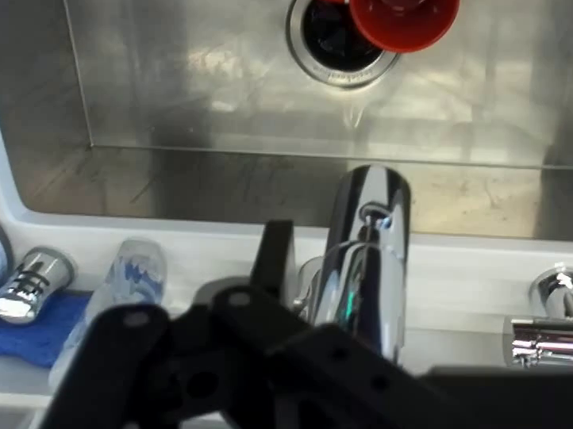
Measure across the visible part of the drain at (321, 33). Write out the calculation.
True size ≈ 11.3 cm
Opposite edges: (292, 4), (370, 82)
Size in the image = √((370 - 292)² + (82 - 4)²) = 110 px
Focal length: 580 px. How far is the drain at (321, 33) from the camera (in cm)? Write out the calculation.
Distance = focal length × true size / size in the image = 580 × 11.3 / 110 = 59.6 cm
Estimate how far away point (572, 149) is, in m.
0.641
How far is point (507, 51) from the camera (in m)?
0.596
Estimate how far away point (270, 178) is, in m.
0.608
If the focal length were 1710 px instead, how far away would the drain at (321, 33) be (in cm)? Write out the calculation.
Distance = focal length × true size / size in the image = 1710 × 11.3 / 110 = 175.7 cm
